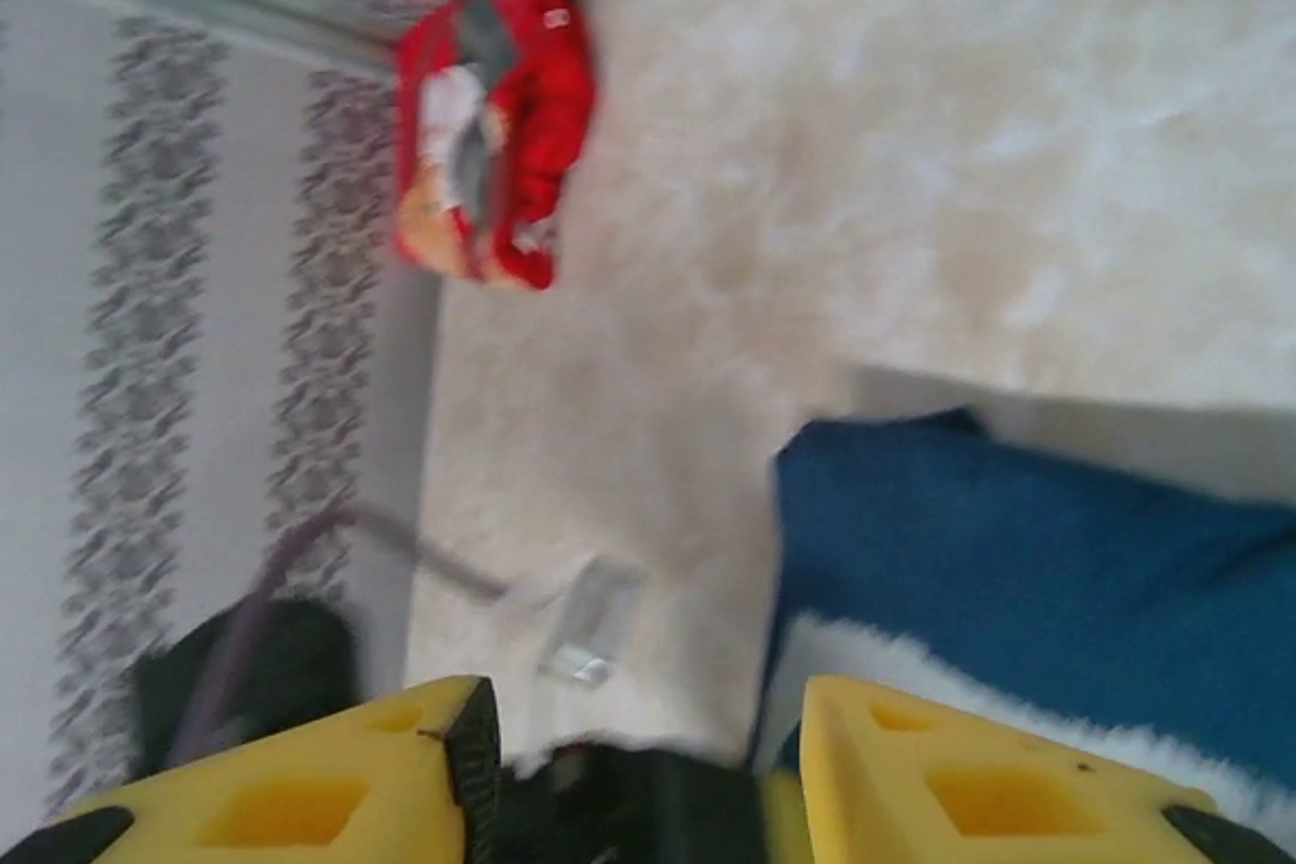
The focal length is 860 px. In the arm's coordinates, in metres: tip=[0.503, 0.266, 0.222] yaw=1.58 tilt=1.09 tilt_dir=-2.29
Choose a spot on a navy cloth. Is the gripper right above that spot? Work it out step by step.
Navy cloth: pixel (1109, 597)
Where the gripper would land: (1286, 624)
Error right in the image ≈ -0.042 m
Error up in the image ≈ 0.004 m
Image right, in the arm's axes = (cos(yaw), sin(yaw)) = (cos(1.58), sin(1.58)) = (-0.009, 1.000)
Image up, in the arm's axes = (-sin(yaw), cos(yaw)) = (-1.000, -0.009)
Move = error right × image right + error up × image up = -0.042 × (-0.009, 1.000) + 0.004 × (-1.000, -0.009) = (-0.004, -0.042) m
Target = tip + move = (0.503, 0.266) + (-0.004, -0.042) = (0.499, 0.224) m
Length of the move = √((-0.004)² + (-0.042)²) = 0.042 m
Lined up (within 0.02 m)? 0.042 ≥ 0.02, so no
